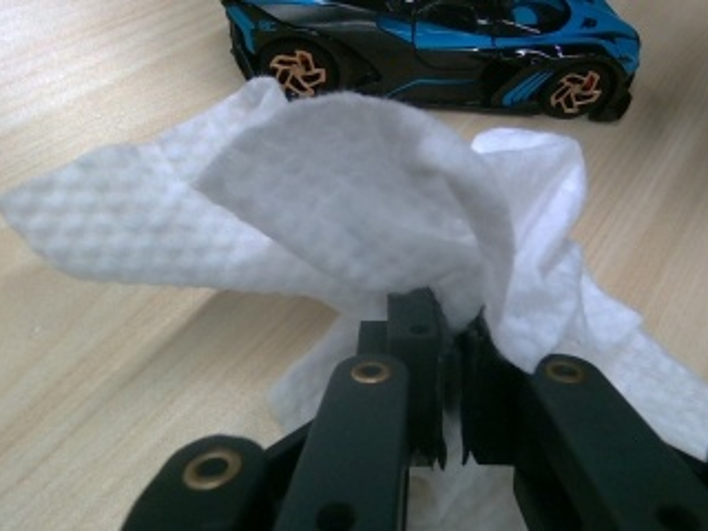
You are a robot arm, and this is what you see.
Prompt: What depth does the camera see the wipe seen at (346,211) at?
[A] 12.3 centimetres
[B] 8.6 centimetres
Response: [B] 8.6 centimetres

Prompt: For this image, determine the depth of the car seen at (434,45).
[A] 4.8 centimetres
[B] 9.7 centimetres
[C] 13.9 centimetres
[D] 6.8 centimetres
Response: [C] 13.9 centimetres

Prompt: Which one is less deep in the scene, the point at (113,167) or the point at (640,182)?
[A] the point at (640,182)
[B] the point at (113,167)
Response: [B] the point at (113,167)

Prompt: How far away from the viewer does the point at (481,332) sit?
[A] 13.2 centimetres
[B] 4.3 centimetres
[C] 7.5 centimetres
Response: [C] 7.5 centimetres

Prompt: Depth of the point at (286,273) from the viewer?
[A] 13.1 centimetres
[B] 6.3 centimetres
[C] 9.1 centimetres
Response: [C] 9.1 centimetres

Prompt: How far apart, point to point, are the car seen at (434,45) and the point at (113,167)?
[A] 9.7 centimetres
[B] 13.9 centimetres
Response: [A] 9.7 centimetres

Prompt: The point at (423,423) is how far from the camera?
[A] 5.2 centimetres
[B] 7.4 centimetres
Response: [B] 7.4 centimetres

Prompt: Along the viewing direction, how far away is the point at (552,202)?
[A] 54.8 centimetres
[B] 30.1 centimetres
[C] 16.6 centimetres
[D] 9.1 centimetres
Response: [D] 9.1 centimetres

